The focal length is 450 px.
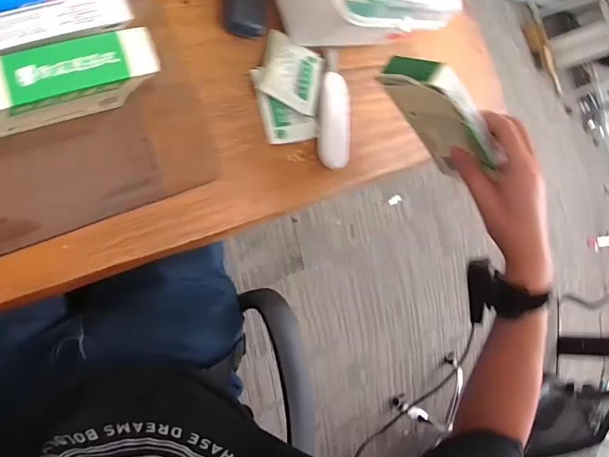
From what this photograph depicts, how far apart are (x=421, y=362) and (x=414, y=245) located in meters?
0.502

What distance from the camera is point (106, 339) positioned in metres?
0.462

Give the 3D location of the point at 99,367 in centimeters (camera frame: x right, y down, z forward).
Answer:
(-20.3, 15.3, 41.8)

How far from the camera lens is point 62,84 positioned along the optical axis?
24.6 cm

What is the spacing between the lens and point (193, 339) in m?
0.513

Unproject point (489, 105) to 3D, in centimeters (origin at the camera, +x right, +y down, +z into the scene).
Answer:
(39.4, -22.3, 82.8)

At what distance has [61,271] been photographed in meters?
0.336

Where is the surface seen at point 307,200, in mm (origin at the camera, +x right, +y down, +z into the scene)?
(3, -31, 505)

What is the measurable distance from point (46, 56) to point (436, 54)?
64.0 centimetres

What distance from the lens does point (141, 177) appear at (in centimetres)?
38.0

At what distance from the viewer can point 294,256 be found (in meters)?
1.422

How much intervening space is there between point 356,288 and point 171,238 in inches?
49.52

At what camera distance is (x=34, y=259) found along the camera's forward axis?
0.316 metres

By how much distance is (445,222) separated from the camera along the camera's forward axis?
195.5cm

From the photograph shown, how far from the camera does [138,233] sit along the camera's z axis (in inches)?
15.00
